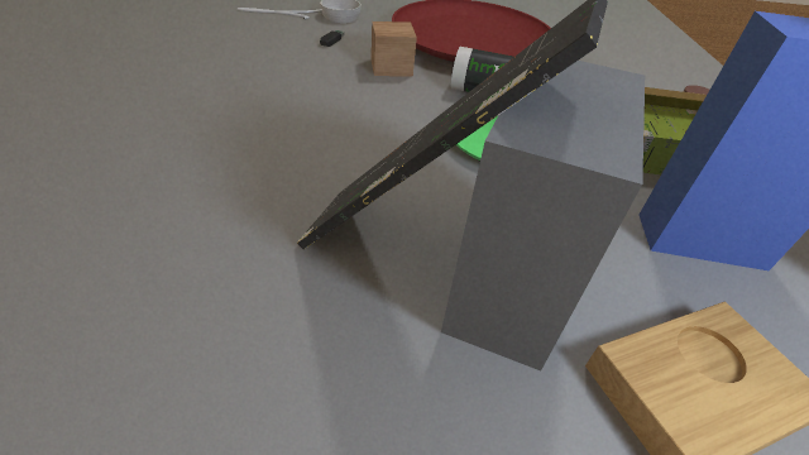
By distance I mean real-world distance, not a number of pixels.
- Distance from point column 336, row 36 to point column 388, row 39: 119 millimeters
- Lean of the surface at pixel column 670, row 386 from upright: 90 deg
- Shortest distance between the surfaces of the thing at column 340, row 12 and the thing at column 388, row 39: 124 millimeters
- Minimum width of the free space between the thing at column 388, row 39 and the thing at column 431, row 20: 9 millimeters
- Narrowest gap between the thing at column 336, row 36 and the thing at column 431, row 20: 67 millimeters
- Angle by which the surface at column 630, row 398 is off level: 89 deg
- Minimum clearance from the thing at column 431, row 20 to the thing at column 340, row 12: 54 millimeters
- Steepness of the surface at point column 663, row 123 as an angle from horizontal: 0 deg
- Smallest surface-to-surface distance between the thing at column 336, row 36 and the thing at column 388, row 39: 61 millimeters
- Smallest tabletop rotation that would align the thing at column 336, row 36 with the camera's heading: 19 deg
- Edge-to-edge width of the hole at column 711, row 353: 37 millimeters
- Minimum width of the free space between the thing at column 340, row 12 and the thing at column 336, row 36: 44 millimeters
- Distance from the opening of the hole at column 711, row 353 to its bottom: 4 millimeters
